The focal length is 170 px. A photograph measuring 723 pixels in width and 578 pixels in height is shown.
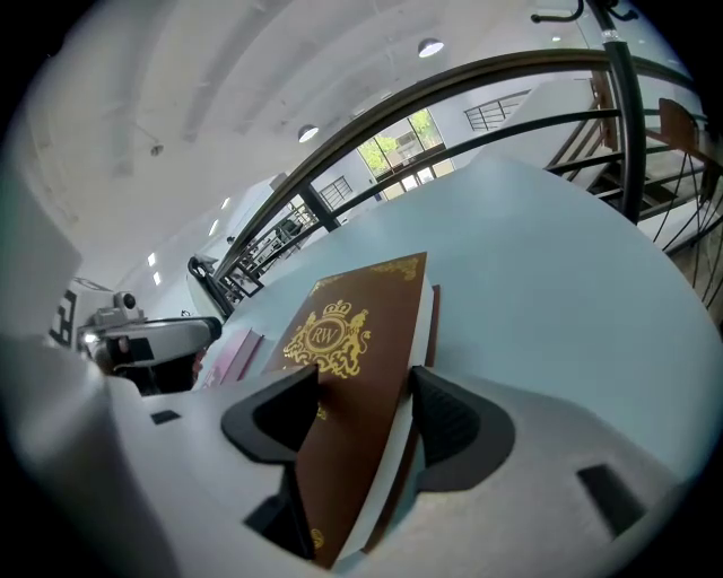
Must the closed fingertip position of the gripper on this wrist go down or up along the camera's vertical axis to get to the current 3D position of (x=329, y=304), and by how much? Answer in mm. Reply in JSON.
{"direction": "up", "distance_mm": 33}

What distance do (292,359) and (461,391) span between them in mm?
135

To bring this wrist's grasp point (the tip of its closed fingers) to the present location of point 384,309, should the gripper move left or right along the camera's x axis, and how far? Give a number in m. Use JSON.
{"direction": "right", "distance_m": 0.023}

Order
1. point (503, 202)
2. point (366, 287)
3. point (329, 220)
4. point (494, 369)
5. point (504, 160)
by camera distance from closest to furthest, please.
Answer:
point (494, 369) < point (366, 287) < point (503, 202) < point (504, 160) < point (329, 220)

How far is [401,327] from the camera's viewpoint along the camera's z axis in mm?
114

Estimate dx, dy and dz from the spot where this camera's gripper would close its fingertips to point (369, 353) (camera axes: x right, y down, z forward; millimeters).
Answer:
(11, -4, 6)

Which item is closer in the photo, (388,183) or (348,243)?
(348,243)

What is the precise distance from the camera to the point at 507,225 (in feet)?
0.536

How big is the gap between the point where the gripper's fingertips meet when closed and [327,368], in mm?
27

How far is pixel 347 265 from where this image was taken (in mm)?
326

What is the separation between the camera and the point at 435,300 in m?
0.151

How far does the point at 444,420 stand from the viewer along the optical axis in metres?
0.065

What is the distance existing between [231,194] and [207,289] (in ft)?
11.406

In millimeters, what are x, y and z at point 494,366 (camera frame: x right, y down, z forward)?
(88, 57, 92)

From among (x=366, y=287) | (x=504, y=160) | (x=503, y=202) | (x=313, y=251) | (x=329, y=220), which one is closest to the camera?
(x=366, y=287)

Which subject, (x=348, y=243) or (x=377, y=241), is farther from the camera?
(x=348, y=243)

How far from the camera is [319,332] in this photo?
5.68 inches

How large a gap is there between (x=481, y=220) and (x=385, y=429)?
0.253m

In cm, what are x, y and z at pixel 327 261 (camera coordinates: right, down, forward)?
(-9.1, -5.4, 41.5)

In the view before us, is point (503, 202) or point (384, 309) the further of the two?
point (503, 202)

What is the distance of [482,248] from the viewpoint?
16.4cm

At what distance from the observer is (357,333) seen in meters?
0.126

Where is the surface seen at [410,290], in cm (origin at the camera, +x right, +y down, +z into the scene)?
(3.6, 0.6, 12.7)

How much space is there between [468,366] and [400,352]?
0.051m

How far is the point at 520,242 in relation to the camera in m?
0.139

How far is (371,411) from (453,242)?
0.204 metres

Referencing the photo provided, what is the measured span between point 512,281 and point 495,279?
1.6 cm
